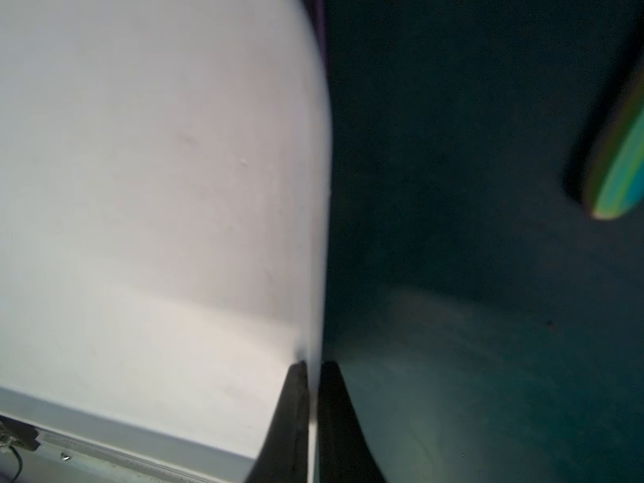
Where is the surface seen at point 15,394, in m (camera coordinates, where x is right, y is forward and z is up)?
(-0.193, 0.159, -0.090)

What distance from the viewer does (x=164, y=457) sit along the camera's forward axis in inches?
5.95

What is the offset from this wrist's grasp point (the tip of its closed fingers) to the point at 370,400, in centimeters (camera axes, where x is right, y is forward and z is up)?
(2.0, 1.1, -0.8)

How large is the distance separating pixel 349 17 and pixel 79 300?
0.119m

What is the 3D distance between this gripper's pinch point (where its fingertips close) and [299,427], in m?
0.022

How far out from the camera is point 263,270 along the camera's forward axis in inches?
2.92

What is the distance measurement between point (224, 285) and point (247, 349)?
0.096ft

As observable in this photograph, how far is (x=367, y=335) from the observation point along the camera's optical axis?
0.087m

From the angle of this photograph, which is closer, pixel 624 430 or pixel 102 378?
pixel 624 430

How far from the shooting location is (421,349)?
0.288ft

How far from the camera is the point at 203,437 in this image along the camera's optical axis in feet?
0.486

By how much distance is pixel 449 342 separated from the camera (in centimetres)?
8.5

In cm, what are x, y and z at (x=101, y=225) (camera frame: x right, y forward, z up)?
(-6.1, 7.1, 0.4)

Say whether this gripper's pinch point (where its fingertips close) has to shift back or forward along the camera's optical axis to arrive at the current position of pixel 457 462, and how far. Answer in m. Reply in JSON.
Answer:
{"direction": "forward", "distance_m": 0.026}

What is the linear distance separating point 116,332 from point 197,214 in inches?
2.93

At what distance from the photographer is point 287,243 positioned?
68 mm

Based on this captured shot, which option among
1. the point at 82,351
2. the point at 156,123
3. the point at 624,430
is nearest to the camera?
the point at 156,123

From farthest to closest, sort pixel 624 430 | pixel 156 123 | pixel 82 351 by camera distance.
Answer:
1. pixel 82 351
2. pixel 624 430
3. pixel 156 123

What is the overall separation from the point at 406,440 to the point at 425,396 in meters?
0.032

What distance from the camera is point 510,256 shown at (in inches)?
2.62

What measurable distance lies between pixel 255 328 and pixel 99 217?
0.179ft

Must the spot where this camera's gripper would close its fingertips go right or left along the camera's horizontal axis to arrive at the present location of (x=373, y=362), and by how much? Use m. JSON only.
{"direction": "right", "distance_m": 0.018}

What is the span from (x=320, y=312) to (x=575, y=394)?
0.268 ft

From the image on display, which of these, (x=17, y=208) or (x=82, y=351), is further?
(x=82, y=351)

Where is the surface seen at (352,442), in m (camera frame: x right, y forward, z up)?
(0.007, 0.067, -0.045)

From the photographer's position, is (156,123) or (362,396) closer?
(156,123)

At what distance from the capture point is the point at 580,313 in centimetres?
7.2
